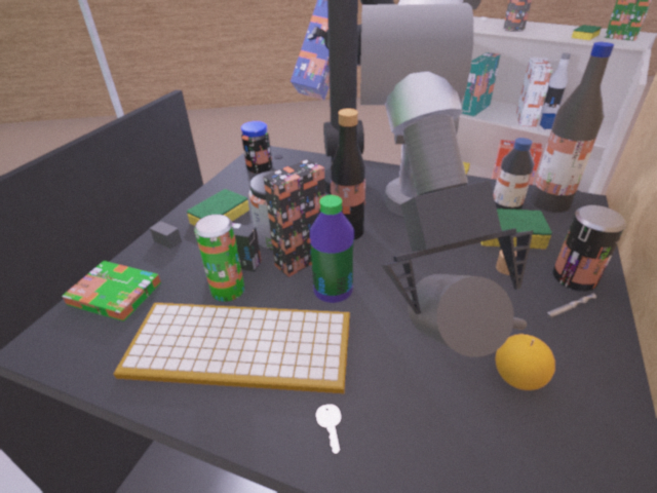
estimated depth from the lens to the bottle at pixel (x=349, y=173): 707 millimeters
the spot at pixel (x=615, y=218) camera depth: 615 millimeters
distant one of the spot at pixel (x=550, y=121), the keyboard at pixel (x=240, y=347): The spot at pixel (x=550, y=121)
